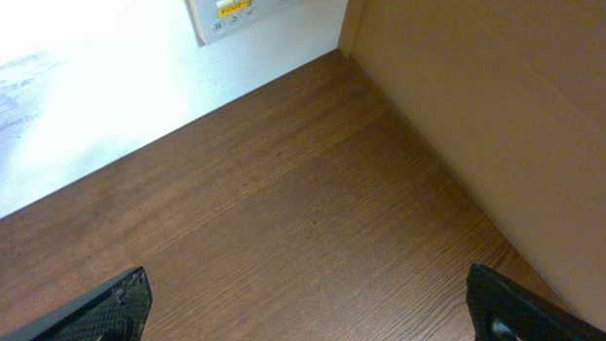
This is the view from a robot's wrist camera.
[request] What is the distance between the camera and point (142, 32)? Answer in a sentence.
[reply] The range from the camera to point (142, 32) is 0.311 meters.
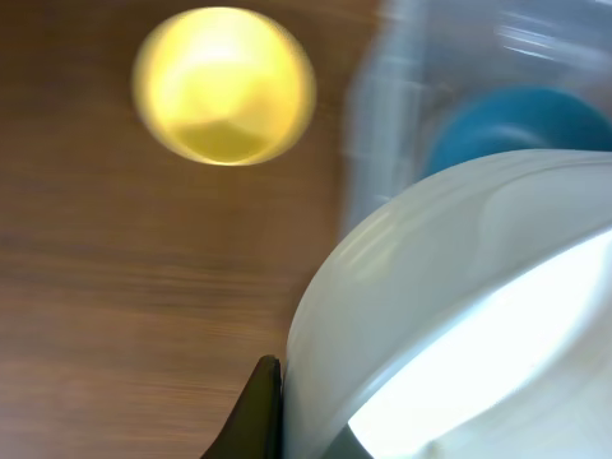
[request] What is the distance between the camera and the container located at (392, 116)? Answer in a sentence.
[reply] The range from the camera to the container located at (392, 116) is 0.378 meters.
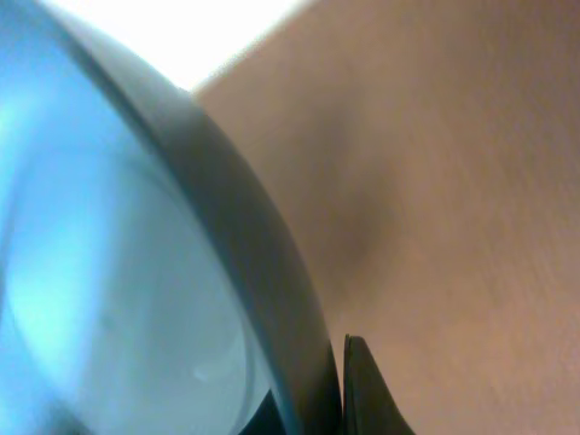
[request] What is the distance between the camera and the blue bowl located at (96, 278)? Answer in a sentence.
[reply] The range from the camera to the blue bowl located at (96, 278) is 0.140 meters.
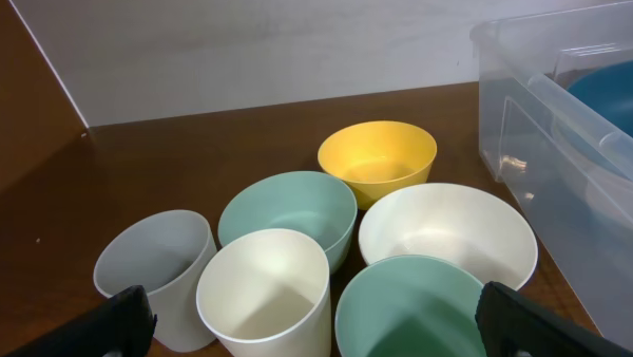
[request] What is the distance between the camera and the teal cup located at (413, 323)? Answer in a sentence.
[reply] The range from the camera to the teal cup located at (413, 323) is 0.210 meters.
